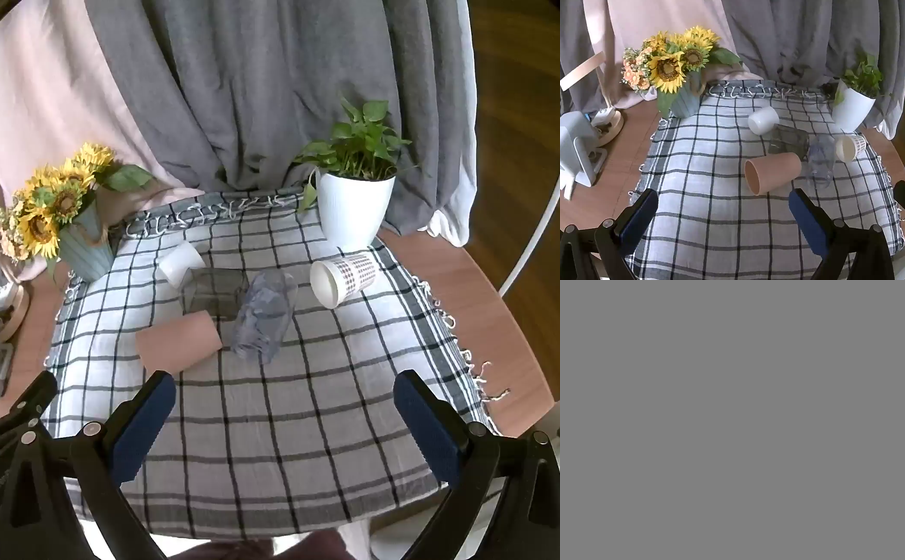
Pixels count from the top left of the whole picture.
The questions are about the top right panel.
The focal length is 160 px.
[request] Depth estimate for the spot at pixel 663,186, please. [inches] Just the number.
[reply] 13.0
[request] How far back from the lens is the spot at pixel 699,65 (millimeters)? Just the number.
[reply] 319
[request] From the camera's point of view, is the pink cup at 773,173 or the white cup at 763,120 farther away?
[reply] white cup
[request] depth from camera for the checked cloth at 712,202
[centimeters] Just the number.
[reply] 30.9
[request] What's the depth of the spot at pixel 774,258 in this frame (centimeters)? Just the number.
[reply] 22.5
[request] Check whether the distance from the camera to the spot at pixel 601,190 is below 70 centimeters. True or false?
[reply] true
